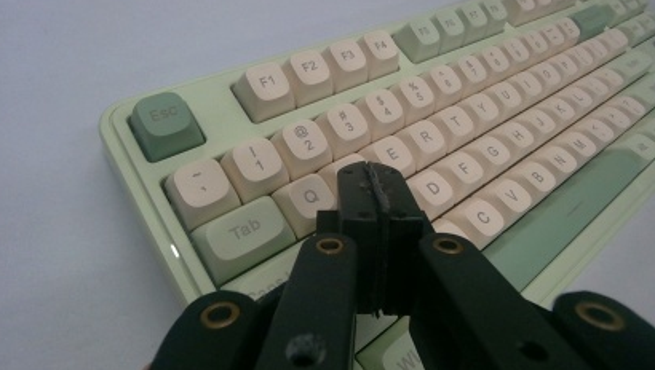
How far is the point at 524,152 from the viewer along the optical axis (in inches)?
5.95

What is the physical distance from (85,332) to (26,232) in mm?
43

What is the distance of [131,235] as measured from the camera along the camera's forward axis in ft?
0.419

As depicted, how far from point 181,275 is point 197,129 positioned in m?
0.047

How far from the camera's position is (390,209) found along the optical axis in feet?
0.267

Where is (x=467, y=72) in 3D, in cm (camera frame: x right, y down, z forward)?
(6.5, -5.2, 15.9)

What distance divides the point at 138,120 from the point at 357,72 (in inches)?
3.29

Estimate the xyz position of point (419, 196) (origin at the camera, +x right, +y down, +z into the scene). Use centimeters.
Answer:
(3.3, 0.4, 12.4)

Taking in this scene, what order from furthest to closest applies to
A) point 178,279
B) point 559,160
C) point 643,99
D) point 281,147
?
1. point 643,99
2. point 559,160
3. point 281,147
4. point 178,279

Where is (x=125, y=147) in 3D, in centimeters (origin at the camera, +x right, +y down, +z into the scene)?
(-6.5, -1.2, 11.2)

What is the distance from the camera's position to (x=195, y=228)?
0.105 m

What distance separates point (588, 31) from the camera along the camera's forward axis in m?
0.210

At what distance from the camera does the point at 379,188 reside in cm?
9.0

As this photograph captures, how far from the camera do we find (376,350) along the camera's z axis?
9.8 cm

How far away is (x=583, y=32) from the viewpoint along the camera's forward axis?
0.682ft

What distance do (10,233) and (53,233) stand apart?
0.013 metres

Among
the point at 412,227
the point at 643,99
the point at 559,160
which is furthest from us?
the point at 643,99

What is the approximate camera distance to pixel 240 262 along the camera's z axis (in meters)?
0.100

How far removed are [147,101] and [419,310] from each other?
100 millimetres

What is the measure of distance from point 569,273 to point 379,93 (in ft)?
0.333

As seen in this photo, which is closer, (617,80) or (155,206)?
(155,206)

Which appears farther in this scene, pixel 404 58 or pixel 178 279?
pixel 404 58

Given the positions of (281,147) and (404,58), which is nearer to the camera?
(281,147)
